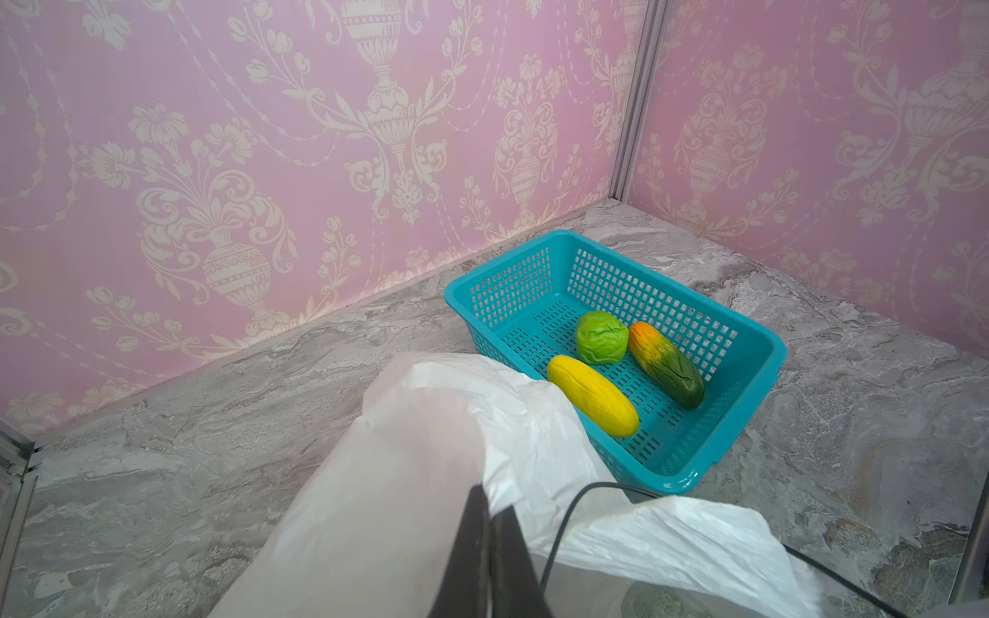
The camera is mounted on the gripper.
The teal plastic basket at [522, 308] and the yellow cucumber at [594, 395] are 21.3 cm apart.
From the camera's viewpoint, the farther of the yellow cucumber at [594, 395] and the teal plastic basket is the teal plastic basket.
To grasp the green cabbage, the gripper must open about 7.2 cm.
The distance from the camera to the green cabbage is 47.3 cm.
